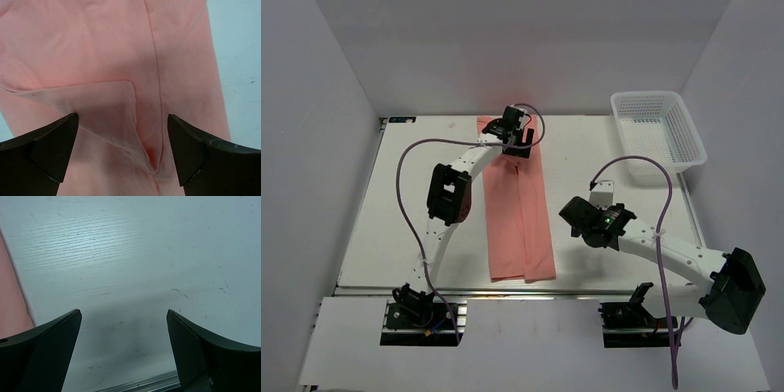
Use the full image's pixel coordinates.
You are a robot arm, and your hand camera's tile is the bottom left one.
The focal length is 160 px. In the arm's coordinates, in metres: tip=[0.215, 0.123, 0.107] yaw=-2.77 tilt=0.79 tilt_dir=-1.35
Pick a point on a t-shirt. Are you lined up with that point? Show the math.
T-shirt: at (10, 298)
Going straight down, the gripper lands at: (116, 300)
Offset right in the picture: about -0.149 m
Offset up in the picture: about 0.004 m
Picture right, in the arm's axes = (cos(yaw), sin(yaw)) = (cos(-2.77), sin(-2.77)) = (-0.932, -0.363)
Picture up, in the arm's axes = (-sin(yaw), cos(yaw)) = (0.363, -0.932)
Move = offset right * picture right + offset up * picture up = -0.149 * (-0.932, -0.363) + 0.004 * (0.363, -0.932) = (0.140, 0.050) m
New position = tip + move = (0.215, 0.123) + (0.140, 0.050) = (0.355, 0.173) m
Length of the move = sqrt(0.140^2 + 0.050^2) = 0.149 m
Lined up (within 0.02 m)? 0.149 >= 0.02, so no
